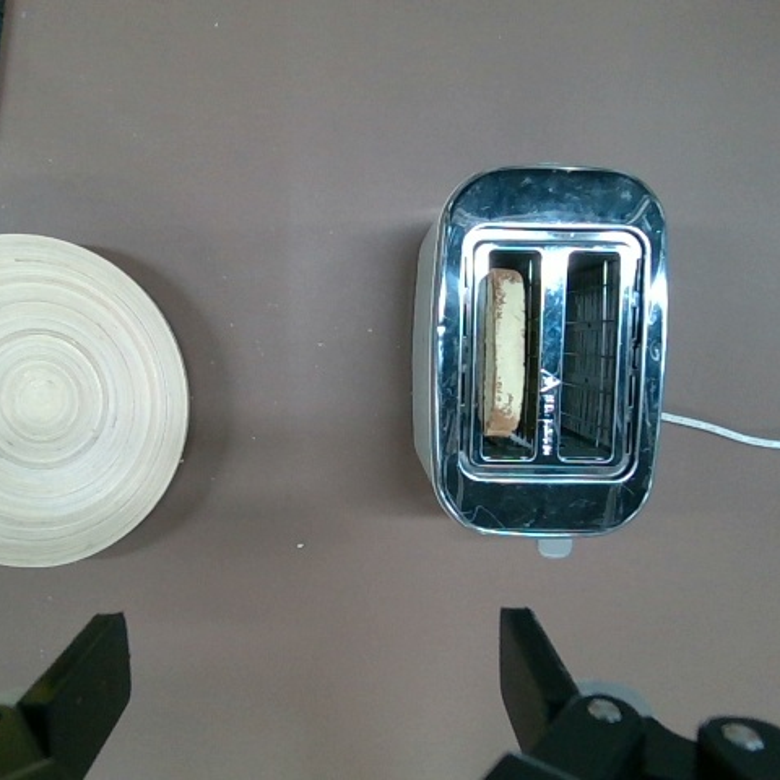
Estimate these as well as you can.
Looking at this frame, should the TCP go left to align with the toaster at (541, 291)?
nope
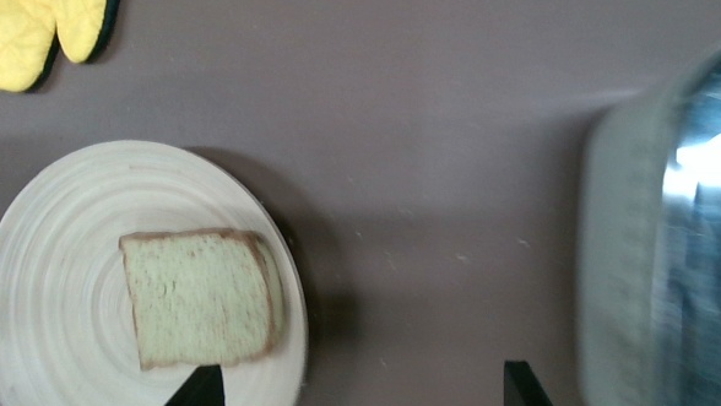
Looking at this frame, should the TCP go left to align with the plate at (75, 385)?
yep
